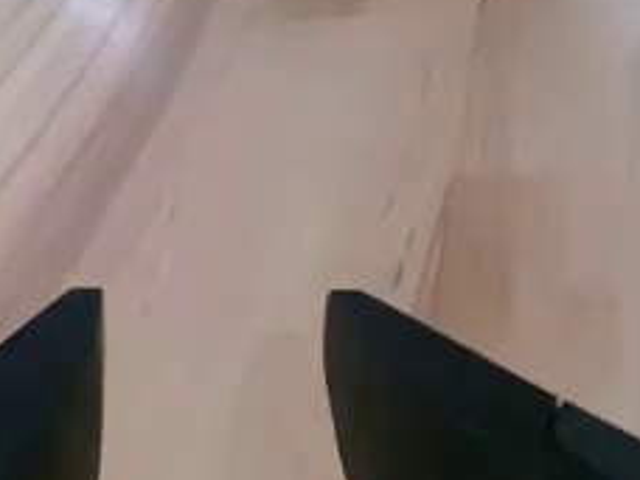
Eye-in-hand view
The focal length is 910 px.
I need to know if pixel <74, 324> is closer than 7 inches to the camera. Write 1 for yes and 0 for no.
1
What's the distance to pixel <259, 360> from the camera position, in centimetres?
Maybe 25.7 centimetres.
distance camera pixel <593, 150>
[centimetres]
Around 30.8 centimetres.
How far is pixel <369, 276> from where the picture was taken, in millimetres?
It's roughly 276 millimetres from the lens.
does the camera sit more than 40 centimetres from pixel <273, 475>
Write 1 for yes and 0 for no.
0
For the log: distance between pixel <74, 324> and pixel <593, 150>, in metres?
Roughly 0.245 metres.
